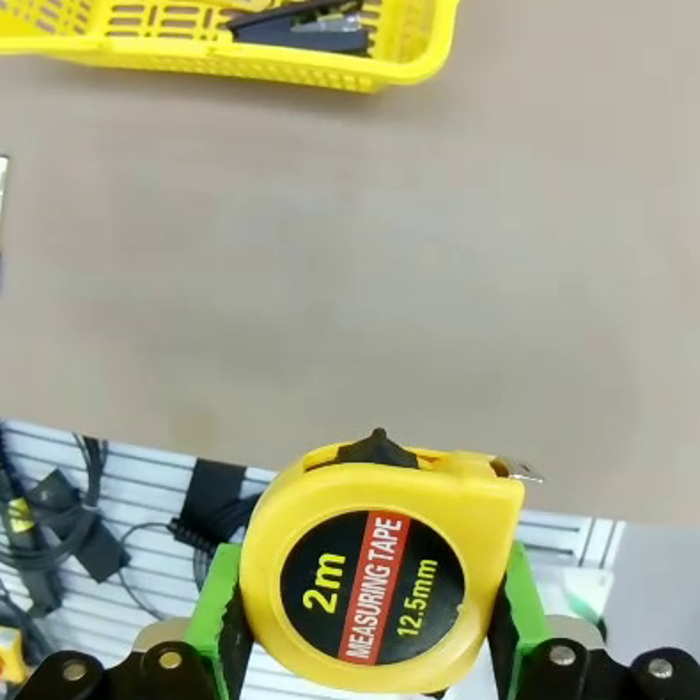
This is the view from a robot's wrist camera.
**Question:** Quick check: width of the tape measure? Report lengths in cm. Answer in JSON.
**Answer:** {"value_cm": 5.1}

**Question:** closest to cam between the yellow basket and the tape measure? Answer in JSON.
**Answer:** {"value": "tape measure"}

**Question:** I want to know how far the black stapler is from the camera. Report lengths in cm. Answer in JSON.
**Answer:** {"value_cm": 48.4}

